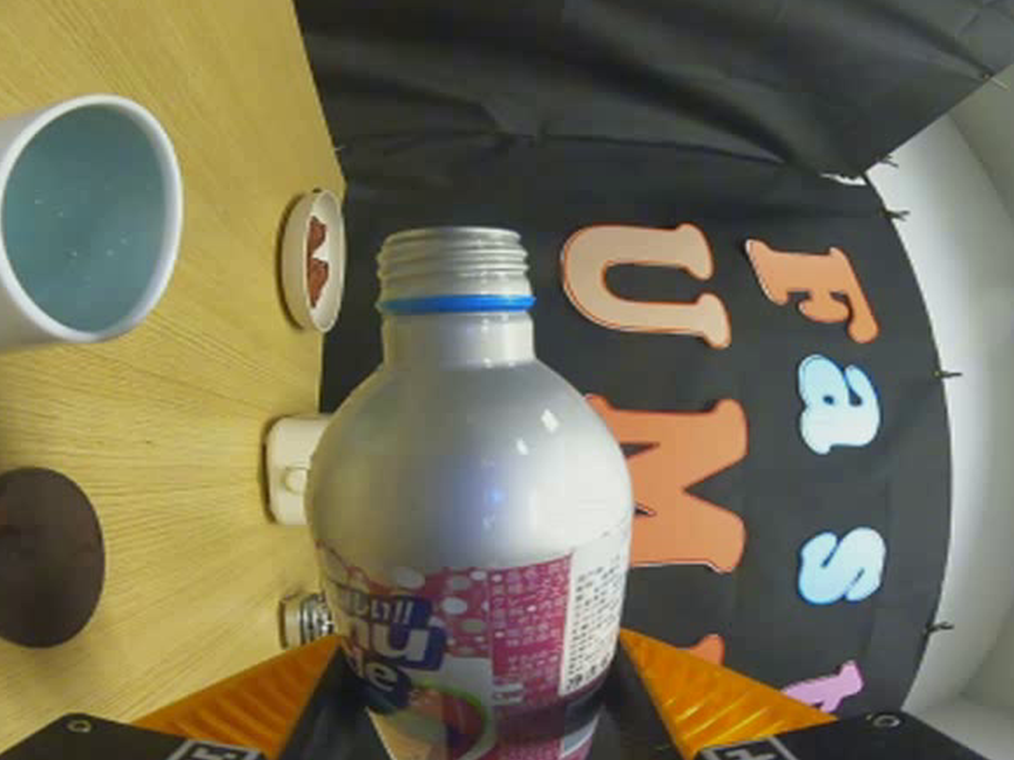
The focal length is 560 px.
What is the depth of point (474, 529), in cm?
9.0
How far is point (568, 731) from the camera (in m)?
0.112
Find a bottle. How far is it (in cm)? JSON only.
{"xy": [471, 483], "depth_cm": 9.1}
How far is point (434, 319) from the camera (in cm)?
9.8
